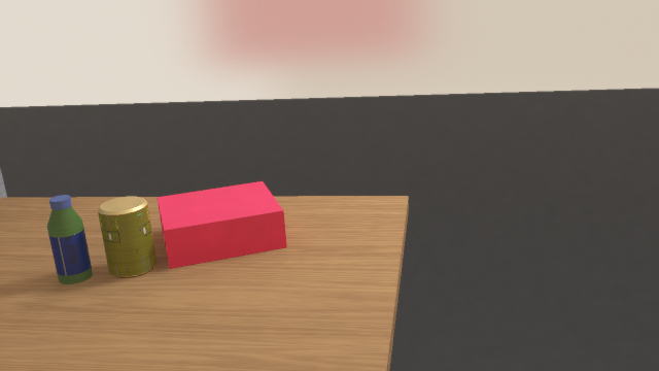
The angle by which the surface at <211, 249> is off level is 90°.
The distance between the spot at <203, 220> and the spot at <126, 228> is 12.0 centimeters.
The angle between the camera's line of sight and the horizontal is 19°.
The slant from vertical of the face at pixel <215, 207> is 90°.
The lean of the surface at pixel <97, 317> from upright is 90°.
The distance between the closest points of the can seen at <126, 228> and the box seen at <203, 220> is 1.7 centimeters.
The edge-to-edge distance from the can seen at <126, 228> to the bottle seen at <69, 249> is 2.5 centimeters.
